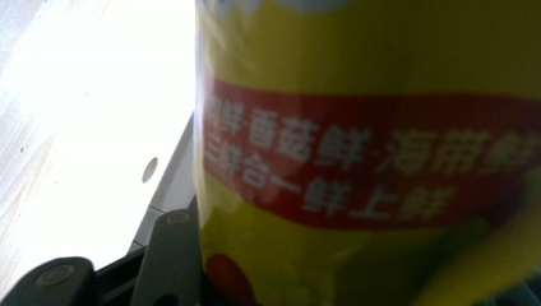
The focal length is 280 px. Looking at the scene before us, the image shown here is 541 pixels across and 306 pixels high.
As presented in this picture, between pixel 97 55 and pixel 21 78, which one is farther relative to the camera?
pixel 97 55

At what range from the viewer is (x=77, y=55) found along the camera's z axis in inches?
8.92

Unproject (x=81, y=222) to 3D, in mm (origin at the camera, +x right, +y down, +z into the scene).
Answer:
(-240, 89, 349)

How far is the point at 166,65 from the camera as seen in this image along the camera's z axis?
1.310 feet

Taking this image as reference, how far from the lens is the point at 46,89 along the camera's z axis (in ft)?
0.69

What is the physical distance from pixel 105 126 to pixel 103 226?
0.19 m

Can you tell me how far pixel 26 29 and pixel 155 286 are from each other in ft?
0.68

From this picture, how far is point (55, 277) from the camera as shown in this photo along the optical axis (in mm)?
61

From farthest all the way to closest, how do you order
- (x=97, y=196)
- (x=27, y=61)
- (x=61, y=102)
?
(x=97, y=196)
(x=61, y=102)
(x=27, y=61)

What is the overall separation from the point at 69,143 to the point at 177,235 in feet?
0.83

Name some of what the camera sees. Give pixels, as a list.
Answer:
- pouch [369, 158]

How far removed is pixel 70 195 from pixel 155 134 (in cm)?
18.6

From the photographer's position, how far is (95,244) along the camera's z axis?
41.9cm

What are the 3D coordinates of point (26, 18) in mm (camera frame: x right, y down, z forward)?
(-154, -85, 174)

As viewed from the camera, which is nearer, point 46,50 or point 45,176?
point 46,50

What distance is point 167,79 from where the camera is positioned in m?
0.42

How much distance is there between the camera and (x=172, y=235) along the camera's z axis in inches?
3.04

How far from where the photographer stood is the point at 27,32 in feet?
0.59
